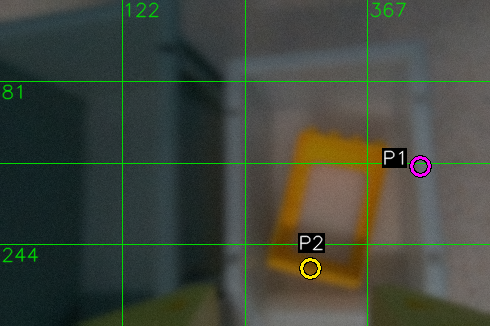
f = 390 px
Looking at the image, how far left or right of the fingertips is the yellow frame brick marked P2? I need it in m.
Right by 0.014 m.
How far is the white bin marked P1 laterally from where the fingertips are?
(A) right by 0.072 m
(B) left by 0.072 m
(A) right by 0.072 m
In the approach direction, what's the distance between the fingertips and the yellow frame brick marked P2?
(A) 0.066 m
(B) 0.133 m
(B) 0.133 m
